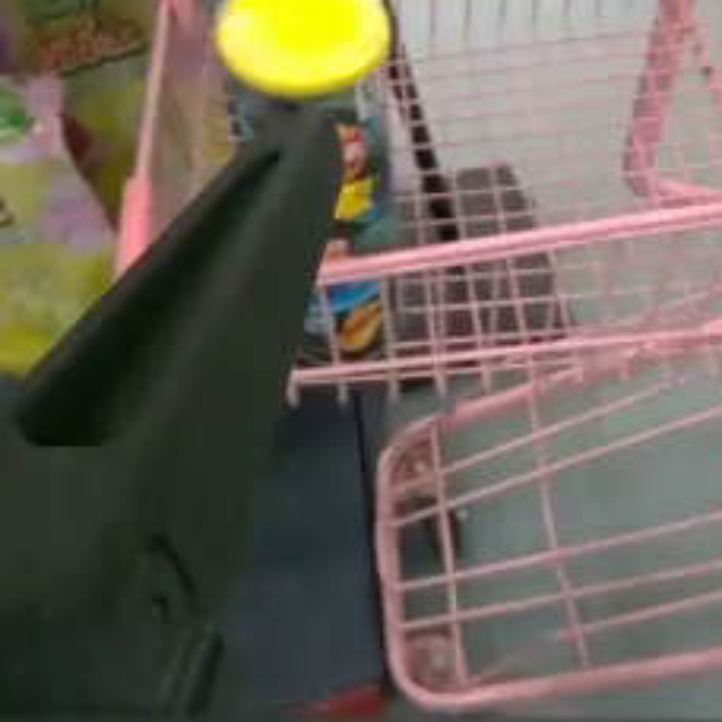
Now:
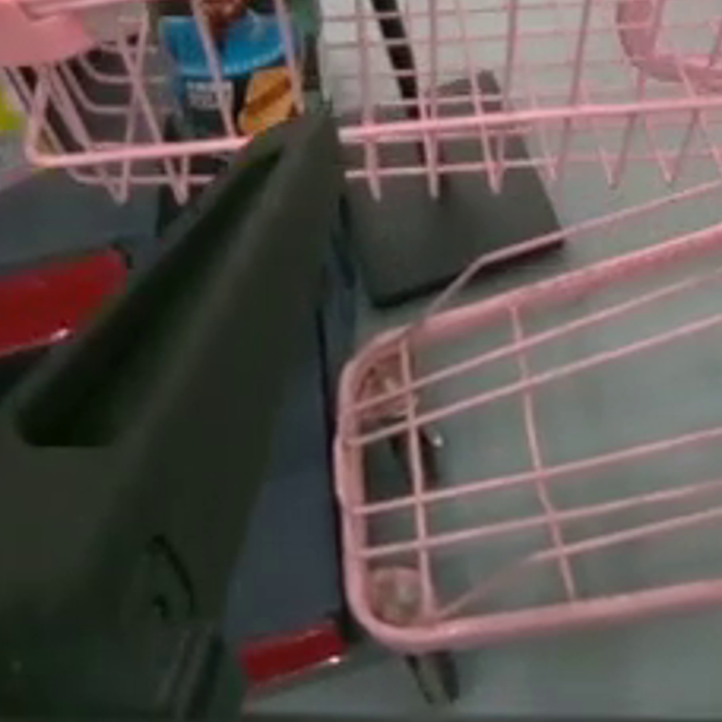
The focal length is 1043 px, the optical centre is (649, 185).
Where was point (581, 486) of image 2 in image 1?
[594, 565]
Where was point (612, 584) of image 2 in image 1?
[622, 655]
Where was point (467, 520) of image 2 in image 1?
[493, 597]
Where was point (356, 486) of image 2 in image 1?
[395, 564]
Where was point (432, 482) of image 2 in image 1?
[461, 562]
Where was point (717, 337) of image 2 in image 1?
[712, 422]
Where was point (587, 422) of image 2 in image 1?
[596, 502]
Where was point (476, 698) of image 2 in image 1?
out of view
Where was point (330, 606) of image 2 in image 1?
[373, 672]
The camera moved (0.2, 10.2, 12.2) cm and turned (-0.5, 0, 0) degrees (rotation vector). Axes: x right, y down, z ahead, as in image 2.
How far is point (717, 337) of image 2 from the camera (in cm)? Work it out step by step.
In image 1: (712, 422)
Lens distortion: small
With the camera's turn undone = (712, 422) rotated by (0.5, 0, 0) degrees = (712, 412)
Shift in y = 412 - 337 = 75 px
Pixels from centre = 412 - 185 = 227 px
Depth = (focal length * move down - pixels from centre * move ahead) / shift = (1043 * 10.2 - 227 * 12.2) / 75 = (10638.6 - 2769.4) / 75 = 7869.2 / 75 = 104.9 cm
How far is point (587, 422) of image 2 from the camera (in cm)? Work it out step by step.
In image 1: (596, 502)
Lens distortion: small
With the camera's turn undone = (596, 502) rotated by (0.5, 0, 0) degrees = (596, 492)
Shift in y = 492 - 422 = 70 px
Pixels from centre = 492 - 185 = 307 px
Depth = (focal length * move down - pixels from centre * move ahead) / shift = (1043 * 10.2 - 307 * 12.2) / 70 = (10638.6 - 3745.4) / 70 = 6893.2 / 70 = 98.5 cm
